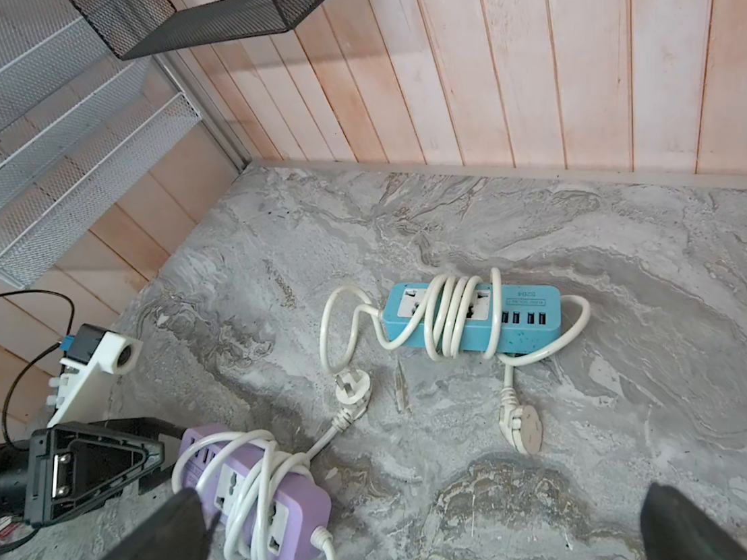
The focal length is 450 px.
If the purple power strip at pixel (301, 499) stays put, which way does the blue power strip at pixel (530, 302) go to reach it, right or left?
=> left
Would going 300 mm forward take the gripper's fingertips beyond the purple power strip at pixel (301, 499)?
=> yep
To reach the purple power strip at pixel (301, 499) in this image, which way should the blue power strip at pixel (530, 302) go vertically?
=> down
